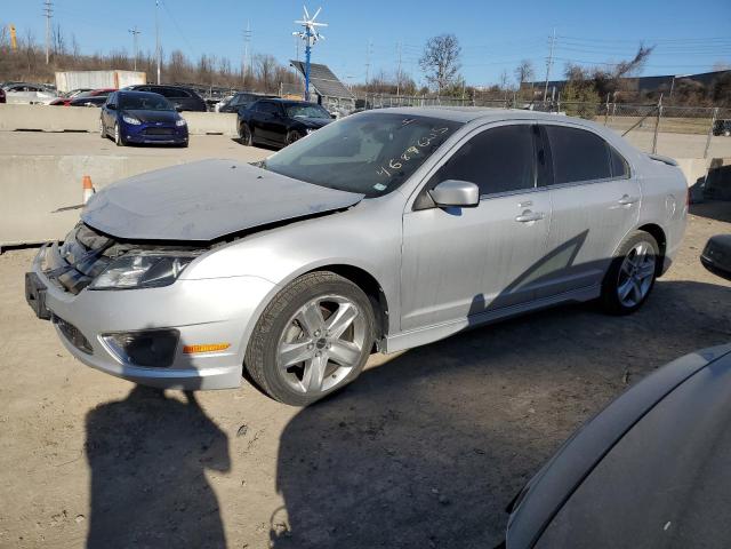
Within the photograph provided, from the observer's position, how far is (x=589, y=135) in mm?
4547

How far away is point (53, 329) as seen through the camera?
4.09m

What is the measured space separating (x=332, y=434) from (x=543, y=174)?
238 cm

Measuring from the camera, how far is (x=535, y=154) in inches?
162

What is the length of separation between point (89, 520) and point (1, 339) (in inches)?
83.4

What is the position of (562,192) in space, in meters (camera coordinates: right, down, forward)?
(1.44, -0.60, 4.18)

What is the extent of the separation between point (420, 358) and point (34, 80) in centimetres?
7470

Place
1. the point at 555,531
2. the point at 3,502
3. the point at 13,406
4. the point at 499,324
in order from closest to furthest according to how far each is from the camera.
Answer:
the point at 555,531, the point at 3,502, the point at 13,406, the point at 499,324

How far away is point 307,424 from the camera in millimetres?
3164

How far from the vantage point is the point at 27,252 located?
19.0 ft

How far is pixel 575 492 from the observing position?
1.42 meters

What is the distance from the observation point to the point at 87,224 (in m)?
3.27

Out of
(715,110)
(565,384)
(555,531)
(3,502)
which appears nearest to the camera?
(555,531)

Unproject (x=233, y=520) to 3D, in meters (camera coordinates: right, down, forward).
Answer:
(-0.56, 1.05, 2.45)

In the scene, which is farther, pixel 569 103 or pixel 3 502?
pixel 569 103

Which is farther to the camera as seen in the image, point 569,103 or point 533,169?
point 569,103

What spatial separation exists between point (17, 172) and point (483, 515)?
553 centimetres

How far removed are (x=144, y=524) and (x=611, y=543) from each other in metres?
1.93

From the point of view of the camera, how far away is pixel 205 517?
2467 millimetres

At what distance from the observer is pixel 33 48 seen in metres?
77.8

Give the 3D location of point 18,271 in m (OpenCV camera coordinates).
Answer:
(-3.20, -0.03, 5.29)

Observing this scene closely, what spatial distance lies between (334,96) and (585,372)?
30.2 m

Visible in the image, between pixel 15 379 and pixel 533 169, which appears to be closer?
pixel 15 379
